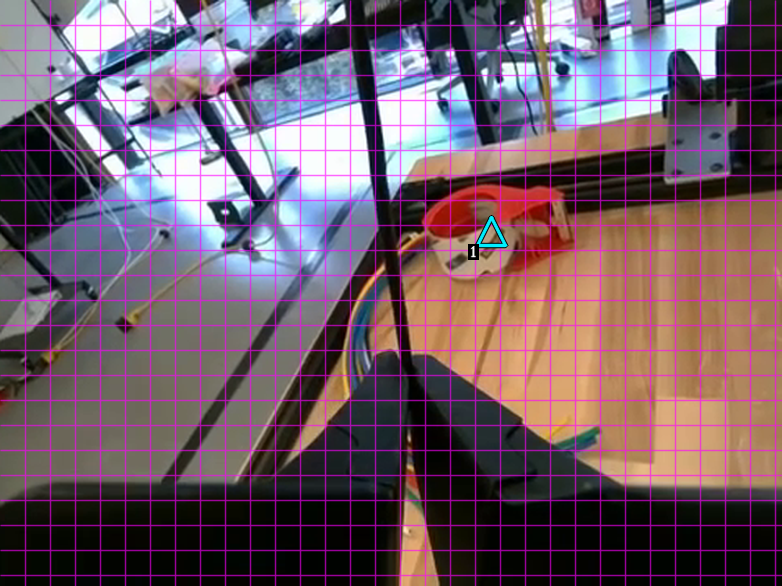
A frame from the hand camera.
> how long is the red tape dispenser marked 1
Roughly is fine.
about 12 cm
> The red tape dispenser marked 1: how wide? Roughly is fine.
about 8 cm
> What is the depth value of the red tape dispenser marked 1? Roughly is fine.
about 49 cm
